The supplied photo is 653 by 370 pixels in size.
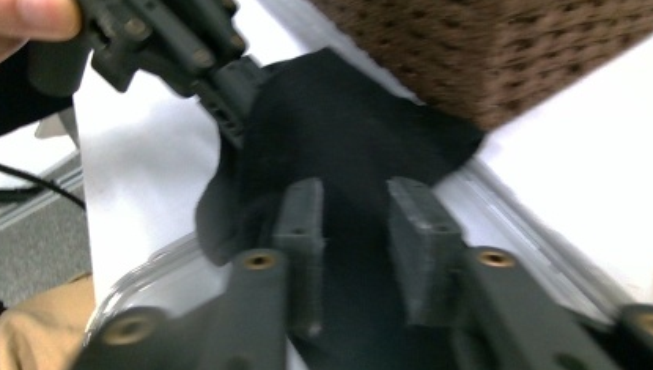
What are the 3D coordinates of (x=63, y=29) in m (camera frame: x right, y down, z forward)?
(-0.087, -0.051, 0.112)

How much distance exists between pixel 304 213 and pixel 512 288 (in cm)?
4.4

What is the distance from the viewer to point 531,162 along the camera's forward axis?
0.169m

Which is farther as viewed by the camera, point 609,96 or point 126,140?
point 126,140

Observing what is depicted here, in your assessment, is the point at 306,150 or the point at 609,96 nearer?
the point at 306,150

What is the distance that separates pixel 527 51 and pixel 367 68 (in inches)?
4.01

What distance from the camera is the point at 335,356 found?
0.343ft

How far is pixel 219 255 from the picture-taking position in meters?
0.153

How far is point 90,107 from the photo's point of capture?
26.1cm

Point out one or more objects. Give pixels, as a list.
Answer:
- sock [346,139]

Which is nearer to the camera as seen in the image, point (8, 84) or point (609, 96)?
point (609, 96)

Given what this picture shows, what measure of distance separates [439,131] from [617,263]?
9.3 centimetres

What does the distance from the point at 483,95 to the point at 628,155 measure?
0.255 feet

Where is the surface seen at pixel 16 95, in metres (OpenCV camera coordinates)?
(-1.031, -0.298, 1.126)

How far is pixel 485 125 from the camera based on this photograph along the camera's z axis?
174mm

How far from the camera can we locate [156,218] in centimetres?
19.1

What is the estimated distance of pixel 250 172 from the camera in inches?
5.08

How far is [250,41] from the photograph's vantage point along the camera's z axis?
274 mm
